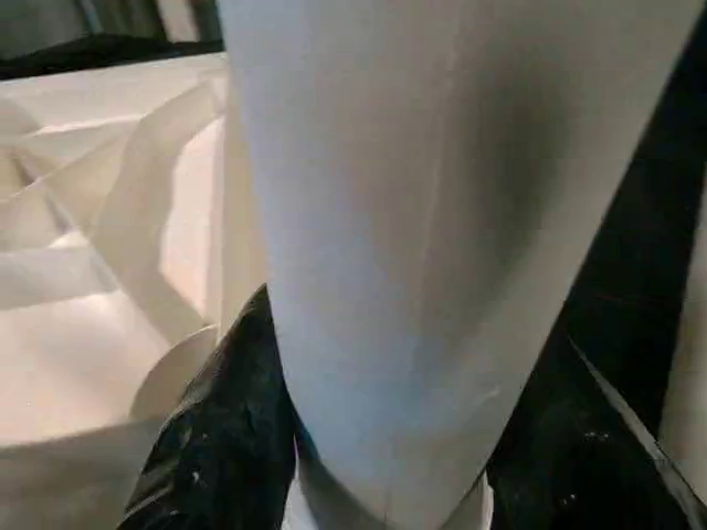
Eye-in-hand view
The depth of the spot at pixel (542, 435) is 7.1 cm.
The range from the camera to the spot at pixel (628, 489) is 5.9 cm.
The spot at pixel (634, 456) lies at roughly 6.0 cm from the camera.
In camera coordinates, the spot at pixel (198, 498) has a depth of 5.6 cm.
The depth at the spot at pixel (586, 456) is 6.4 cm.
